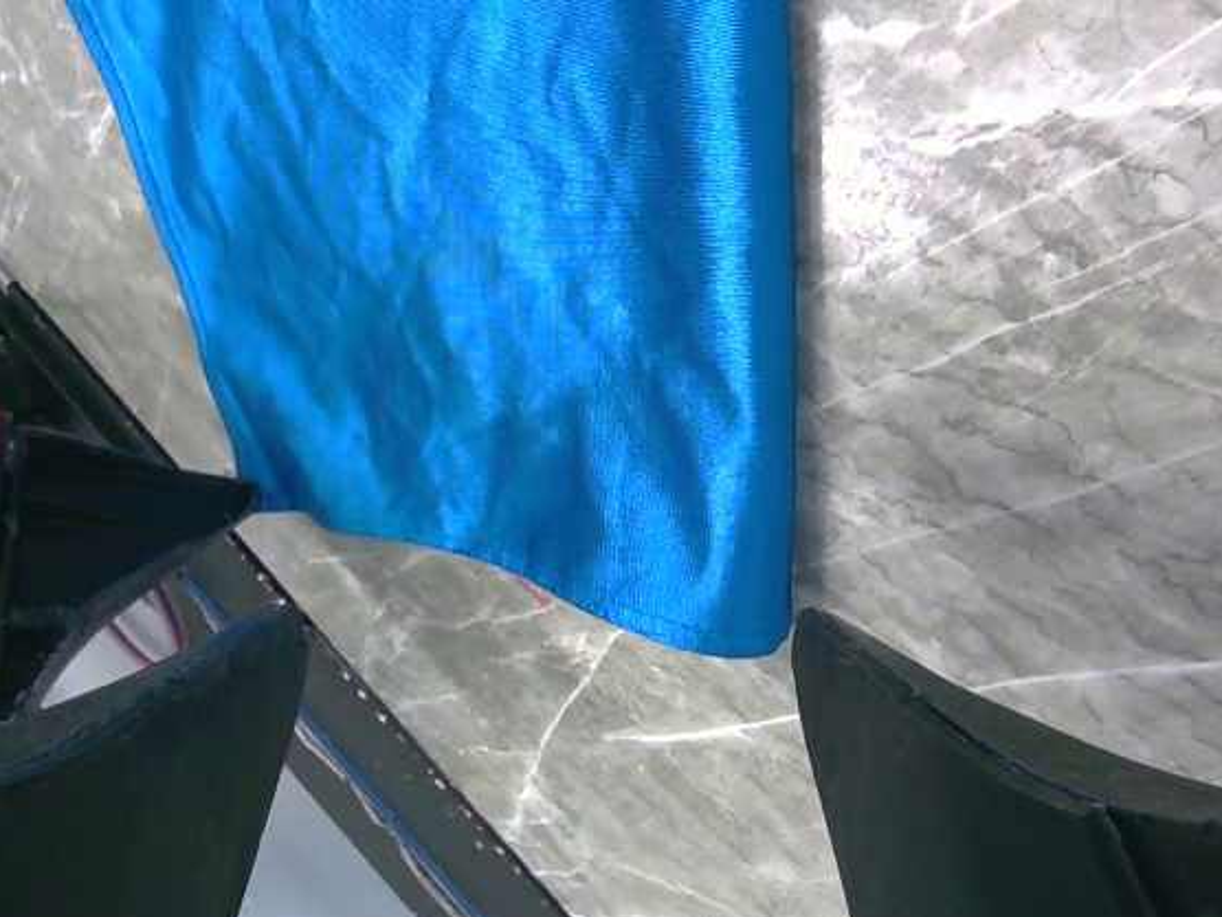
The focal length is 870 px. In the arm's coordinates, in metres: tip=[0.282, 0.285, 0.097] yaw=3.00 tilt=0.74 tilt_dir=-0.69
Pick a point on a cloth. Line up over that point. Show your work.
Cloth: pixel (478, 236)
Going straight down, the gripper lands at: (737, 488)
Gap right in the picture ≈ -0.085 m
Gap up in the picture ≈ 0.043 m
Picture right, in the arm's axes = (cos(yaw), sin(yaw)) = (cos(3.00), sin(3.00)) = (-0.990, 0.141)
Picture up, in the arm's axes = (-sin(yaw), cos(yaw)) = (-0.141, -0.990)
Move = gap right * picture right + gap up * picture up = -0.085 * (-0.990, 0.141) + 0.043 * (-0.141, -0.990) = (0.078, -0.055) m
Target = tip + move = (0.282, 0.285) + (0.078, -0.055) = (0.360, 0.230) m
Length of the move = sqrt(0.078^2 + (-0.055)^2) = 0.095 m
Lined up to begin with (within 0.02 m)? 0.095 >= 0.02, so no
